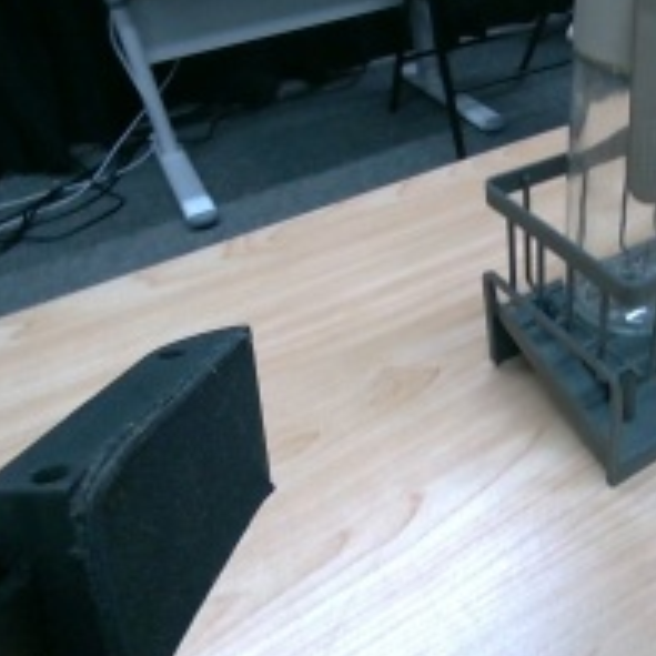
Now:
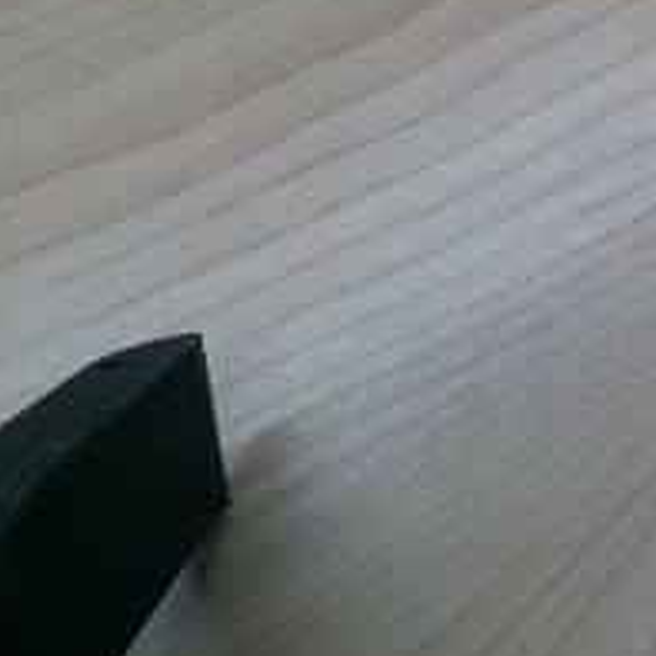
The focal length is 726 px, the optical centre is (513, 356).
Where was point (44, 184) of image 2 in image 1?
out of view
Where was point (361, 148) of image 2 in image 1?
out of view
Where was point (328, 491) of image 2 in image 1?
out of view
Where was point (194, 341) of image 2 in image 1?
on the gripper
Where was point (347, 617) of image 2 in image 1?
out of view
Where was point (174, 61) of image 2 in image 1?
out of view
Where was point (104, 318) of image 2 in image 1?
out of view
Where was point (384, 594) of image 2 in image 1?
out of view
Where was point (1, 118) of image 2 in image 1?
out of view
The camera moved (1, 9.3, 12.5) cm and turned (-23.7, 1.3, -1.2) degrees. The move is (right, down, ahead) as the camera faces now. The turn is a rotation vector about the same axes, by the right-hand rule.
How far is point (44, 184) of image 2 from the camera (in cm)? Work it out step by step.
In image 1: out of view, so can't triangulate
Depth ~ 11.6 cm
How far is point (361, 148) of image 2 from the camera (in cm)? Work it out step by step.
In image 1: out of view, so can't triangulate
Depth ~ 12.0 cm
